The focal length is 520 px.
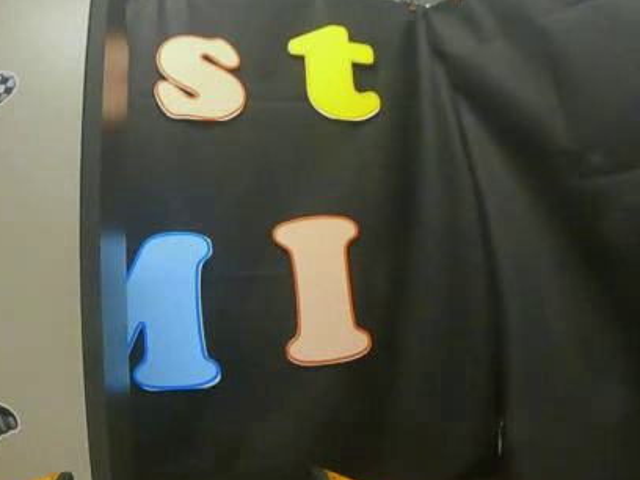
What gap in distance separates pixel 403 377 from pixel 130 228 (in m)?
0.584

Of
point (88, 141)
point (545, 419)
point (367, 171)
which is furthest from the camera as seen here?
point (367, 171)

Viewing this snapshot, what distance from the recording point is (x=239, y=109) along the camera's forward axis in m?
0.939

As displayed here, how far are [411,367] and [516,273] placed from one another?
0.886 feet

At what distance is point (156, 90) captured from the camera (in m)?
0.900

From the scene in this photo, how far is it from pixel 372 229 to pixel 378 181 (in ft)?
0.369

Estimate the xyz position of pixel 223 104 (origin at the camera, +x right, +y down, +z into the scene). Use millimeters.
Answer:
(-177, -303, 932)

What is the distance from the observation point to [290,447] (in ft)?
2.710

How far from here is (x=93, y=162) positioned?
35.5cm

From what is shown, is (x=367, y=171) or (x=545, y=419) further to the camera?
(x=367, y=171)

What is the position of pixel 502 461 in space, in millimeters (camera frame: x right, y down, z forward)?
(339, 413, 747)

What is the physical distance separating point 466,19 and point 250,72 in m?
0.503

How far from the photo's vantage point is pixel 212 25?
0.973 metres

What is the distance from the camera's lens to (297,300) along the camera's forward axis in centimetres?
88.4

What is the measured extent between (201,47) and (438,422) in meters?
0.947

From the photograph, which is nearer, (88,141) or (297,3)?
(88,141)

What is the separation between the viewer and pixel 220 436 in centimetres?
79.7

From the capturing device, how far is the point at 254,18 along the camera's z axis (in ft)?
3.295

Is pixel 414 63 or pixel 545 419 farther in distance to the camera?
pixel 414 63

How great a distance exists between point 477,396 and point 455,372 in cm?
6.6

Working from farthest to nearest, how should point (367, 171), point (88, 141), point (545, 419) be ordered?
point (367, 171)
point (545, 419)
point (88, 141)

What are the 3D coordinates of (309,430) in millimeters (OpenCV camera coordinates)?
(-5, 385, 841)

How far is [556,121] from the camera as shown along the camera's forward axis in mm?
783
